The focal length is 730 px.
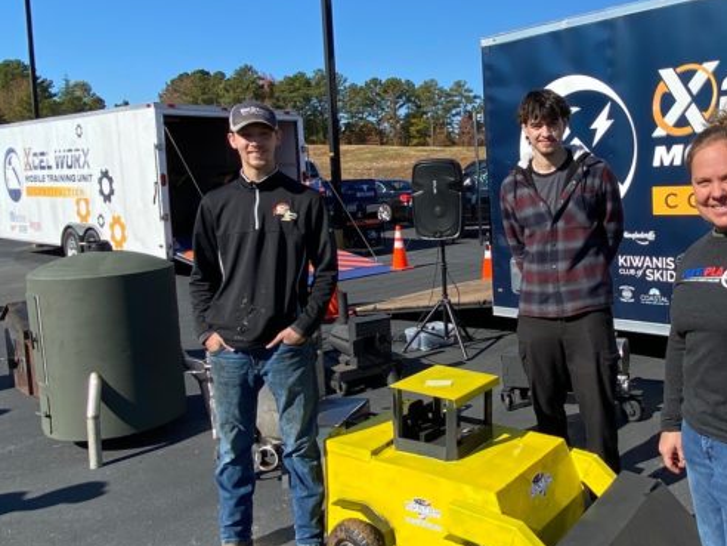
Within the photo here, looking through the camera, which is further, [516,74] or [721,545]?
[516,74]

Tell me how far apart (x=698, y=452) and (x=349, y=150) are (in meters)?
67.8

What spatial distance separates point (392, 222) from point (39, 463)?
16.9 metres

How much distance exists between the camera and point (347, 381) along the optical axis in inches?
237

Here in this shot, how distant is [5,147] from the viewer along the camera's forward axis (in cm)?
1852

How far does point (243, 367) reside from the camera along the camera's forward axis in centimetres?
333

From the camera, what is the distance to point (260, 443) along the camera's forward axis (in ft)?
16.0

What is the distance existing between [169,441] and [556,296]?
3201mm

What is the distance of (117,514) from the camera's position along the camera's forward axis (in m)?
4.38

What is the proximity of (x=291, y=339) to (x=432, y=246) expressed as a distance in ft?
48.2

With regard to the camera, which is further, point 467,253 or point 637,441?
point 467,253

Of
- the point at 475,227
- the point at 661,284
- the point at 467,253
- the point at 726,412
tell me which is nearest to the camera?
the point at 726,412

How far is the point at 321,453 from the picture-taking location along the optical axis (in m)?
3.46

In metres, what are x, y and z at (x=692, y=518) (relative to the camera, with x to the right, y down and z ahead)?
(1.26, 0.95, 2.66)

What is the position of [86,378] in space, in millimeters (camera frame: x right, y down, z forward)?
(-1710, 661, 5134)

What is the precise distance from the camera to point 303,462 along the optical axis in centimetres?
333

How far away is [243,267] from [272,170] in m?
0.46

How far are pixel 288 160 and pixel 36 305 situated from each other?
30.5 ft

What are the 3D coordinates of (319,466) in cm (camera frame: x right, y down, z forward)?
(-17, 86, 339)

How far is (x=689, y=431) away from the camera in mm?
1994

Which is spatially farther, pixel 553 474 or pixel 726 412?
pixel 553 474

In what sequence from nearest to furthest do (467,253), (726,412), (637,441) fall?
(726,412), (637,441), (467,253)

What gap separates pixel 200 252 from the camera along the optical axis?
343 centimetres
